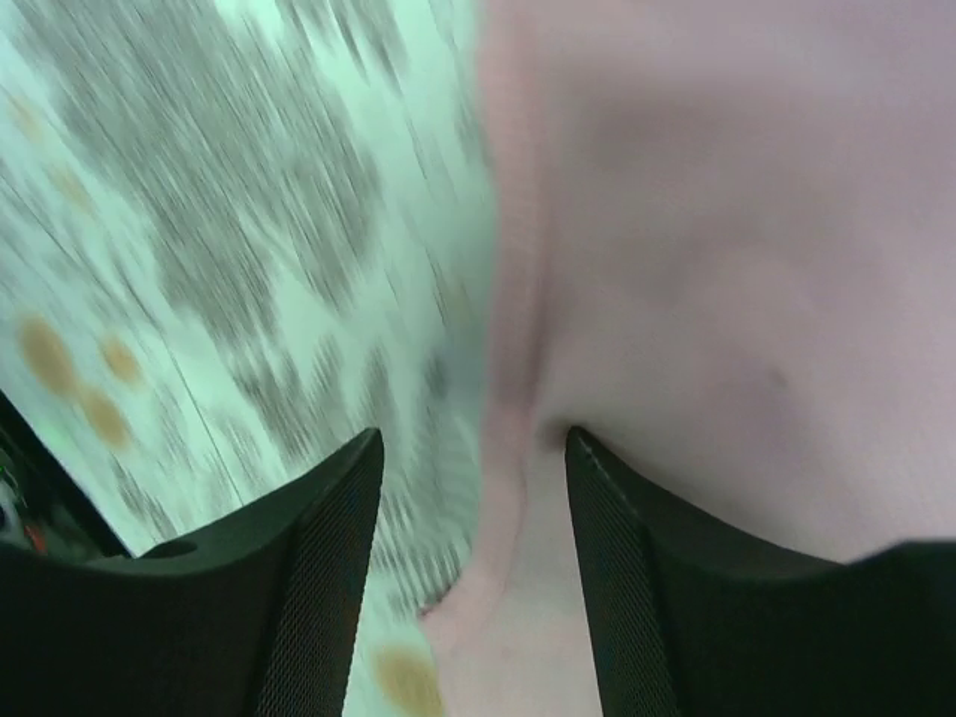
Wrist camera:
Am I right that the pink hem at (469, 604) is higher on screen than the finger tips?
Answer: no
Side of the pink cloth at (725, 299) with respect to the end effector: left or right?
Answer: right
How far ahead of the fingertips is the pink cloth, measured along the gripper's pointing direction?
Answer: 12 mm
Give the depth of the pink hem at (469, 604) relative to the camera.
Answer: 195 mm
